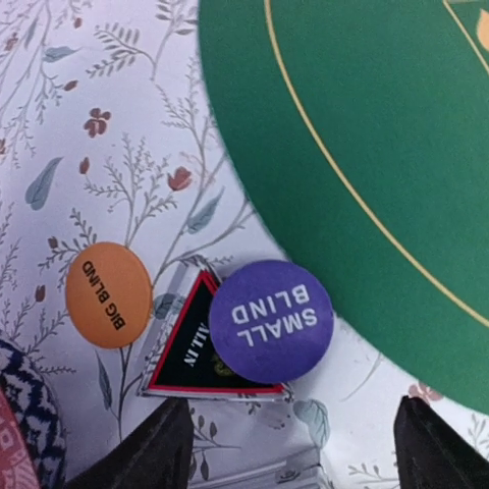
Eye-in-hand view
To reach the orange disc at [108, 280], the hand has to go left.
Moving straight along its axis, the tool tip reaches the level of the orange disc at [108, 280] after 56 mm.
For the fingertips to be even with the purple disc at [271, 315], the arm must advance 38 mm.
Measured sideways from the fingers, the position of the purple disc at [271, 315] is 8 mm to the left.
